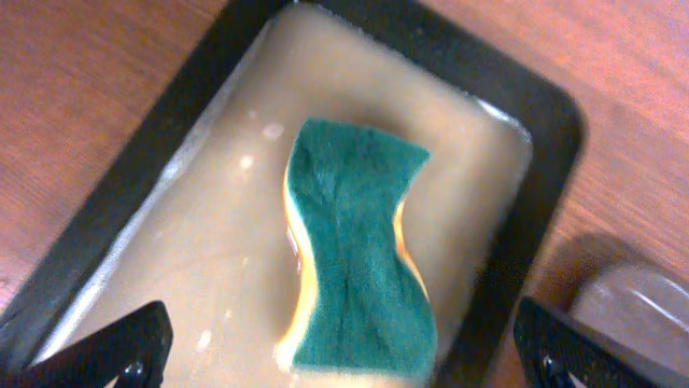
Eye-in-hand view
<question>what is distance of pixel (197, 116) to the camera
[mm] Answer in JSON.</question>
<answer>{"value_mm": 185}</answer>
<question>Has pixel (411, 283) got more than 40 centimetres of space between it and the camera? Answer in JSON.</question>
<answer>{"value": false}</answer>
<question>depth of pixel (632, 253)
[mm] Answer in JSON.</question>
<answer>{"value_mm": 221}</answer>
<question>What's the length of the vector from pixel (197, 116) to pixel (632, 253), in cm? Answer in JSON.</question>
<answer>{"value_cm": 27.6}</answer>
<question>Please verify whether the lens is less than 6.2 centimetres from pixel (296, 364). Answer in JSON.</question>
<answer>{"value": false}</answer>
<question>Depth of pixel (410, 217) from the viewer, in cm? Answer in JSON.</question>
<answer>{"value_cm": 19.8}</answer>
